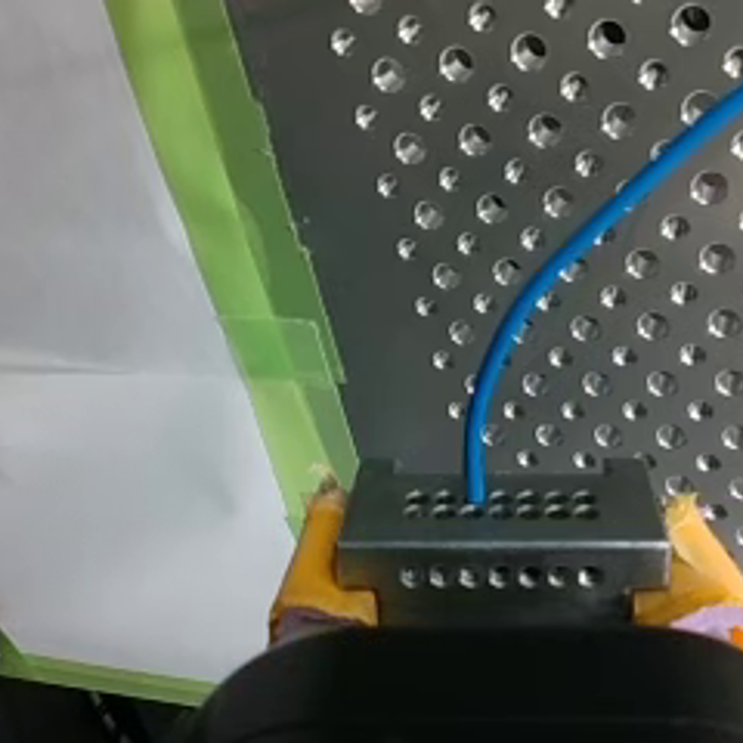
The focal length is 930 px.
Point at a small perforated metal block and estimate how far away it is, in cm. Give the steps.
Location: (506, 521)
Endpoints: (338, 544), (666, 540)
Apparent size = sqrt((666 - 338)**2 + (544 - 540)**2) = 328 px
Real size ~ 4.0 cm
Depth = focal length * real size / apparent size = 930 * 4.0 / 328 = 11.3 cm
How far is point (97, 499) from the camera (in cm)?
42.7
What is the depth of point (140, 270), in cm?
32.8
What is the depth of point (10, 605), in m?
0.521
